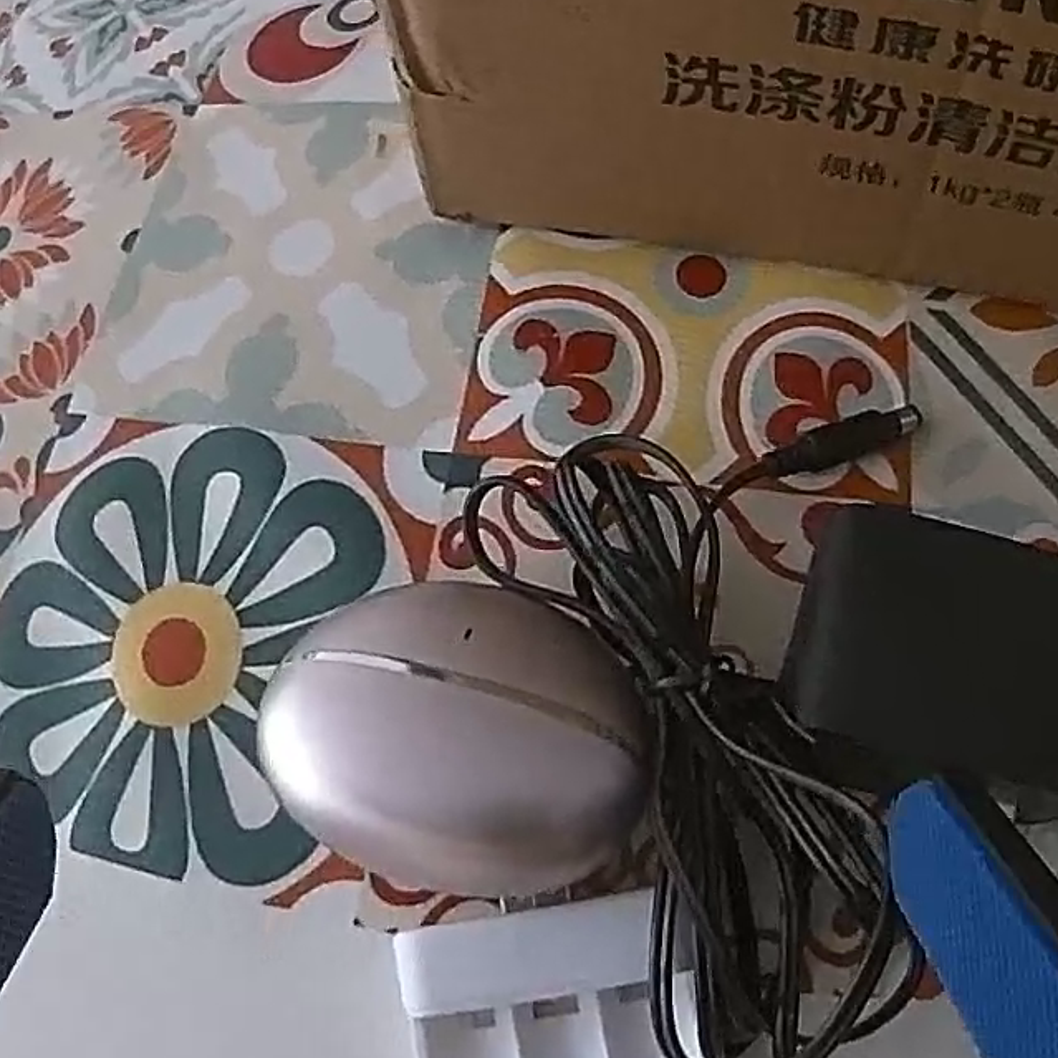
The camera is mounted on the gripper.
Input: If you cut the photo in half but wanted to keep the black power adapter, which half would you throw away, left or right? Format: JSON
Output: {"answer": "left"}
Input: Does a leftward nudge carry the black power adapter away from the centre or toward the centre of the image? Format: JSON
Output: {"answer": "toward the centre"}
